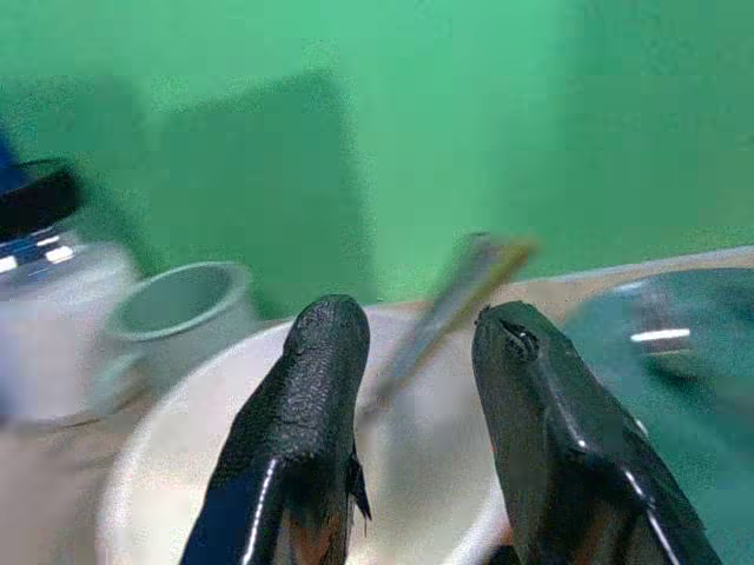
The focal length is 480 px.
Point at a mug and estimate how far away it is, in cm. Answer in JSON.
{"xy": [171, 332], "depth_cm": 26.0}
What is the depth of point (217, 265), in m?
0.322
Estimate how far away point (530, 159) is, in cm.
34.1
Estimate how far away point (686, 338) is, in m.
0.274
